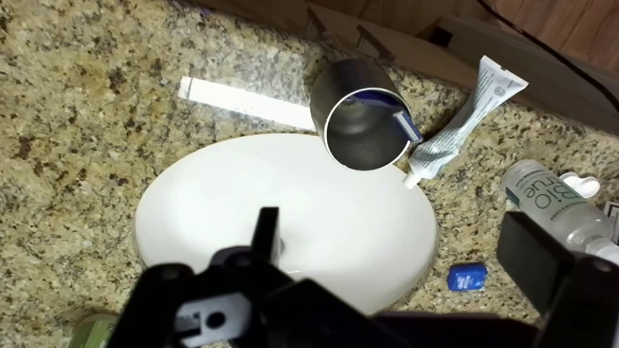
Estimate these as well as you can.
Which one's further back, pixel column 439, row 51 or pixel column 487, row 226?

Pixel column 439, row 51.

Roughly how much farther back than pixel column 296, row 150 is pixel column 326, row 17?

Roughly 24.4 inches.

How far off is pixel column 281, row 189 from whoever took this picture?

Roughly 20.8 inches.

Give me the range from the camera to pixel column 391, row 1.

Roughly 50.0 inches.

